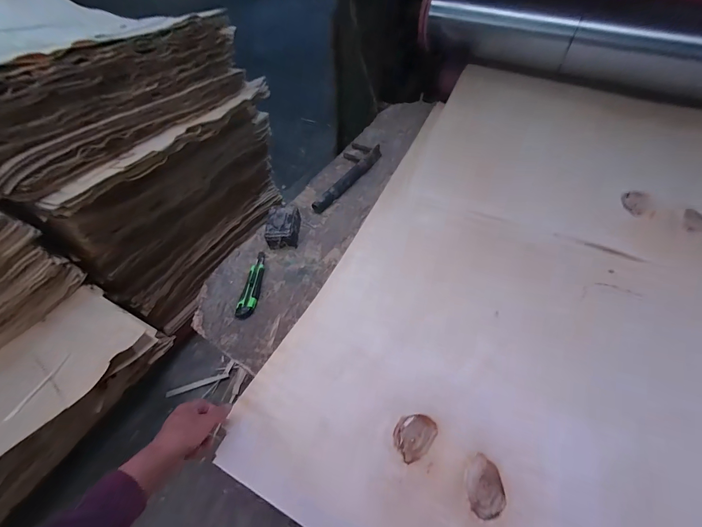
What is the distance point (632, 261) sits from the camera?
26.83 inches

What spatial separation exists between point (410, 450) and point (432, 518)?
90 mm

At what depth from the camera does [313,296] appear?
28.25 inches

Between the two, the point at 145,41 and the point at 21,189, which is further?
the point at 145,41

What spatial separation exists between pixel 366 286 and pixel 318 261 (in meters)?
0.164

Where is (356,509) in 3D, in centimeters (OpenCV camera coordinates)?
(0.9, 37.9, 47.4)

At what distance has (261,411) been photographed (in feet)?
1.773

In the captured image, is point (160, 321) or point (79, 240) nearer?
point (79, 240)

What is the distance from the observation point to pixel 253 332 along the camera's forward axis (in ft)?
2.222

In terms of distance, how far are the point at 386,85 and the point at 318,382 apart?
1.243 meters

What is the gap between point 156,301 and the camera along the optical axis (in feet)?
3.942

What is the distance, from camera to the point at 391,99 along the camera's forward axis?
137.0cm

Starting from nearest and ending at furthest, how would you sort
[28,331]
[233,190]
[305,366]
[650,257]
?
1. [305,366]
2. [650,257]
3. [28,331]
4. [233,190]

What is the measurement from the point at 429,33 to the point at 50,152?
1230 mm

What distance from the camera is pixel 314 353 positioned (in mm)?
607

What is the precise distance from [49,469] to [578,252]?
1693 mm

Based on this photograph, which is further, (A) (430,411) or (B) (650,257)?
(B) (650,257)

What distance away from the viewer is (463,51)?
1125mm

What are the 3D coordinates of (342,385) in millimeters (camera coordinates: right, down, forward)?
(-15, 225, 567)

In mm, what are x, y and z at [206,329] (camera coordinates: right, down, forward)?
(-323, 147, 690)

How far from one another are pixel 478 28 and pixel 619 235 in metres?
0.821

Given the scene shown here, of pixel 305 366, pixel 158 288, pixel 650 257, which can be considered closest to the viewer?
pixel 305 366

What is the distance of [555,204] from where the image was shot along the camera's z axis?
0.815 metres
